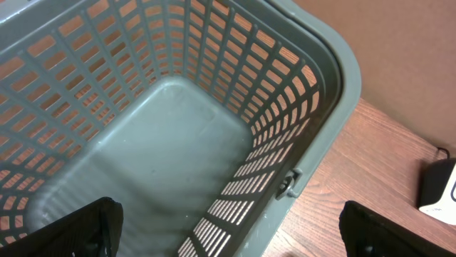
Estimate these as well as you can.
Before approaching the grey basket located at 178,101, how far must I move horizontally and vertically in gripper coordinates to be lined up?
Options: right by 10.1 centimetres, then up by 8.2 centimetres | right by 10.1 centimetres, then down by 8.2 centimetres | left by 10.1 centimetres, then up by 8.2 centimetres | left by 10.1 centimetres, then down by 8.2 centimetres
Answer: left by 10.1 centimetres, then down by 8.2 centimetres
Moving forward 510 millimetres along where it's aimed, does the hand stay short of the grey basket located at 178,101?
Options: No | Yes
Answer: No
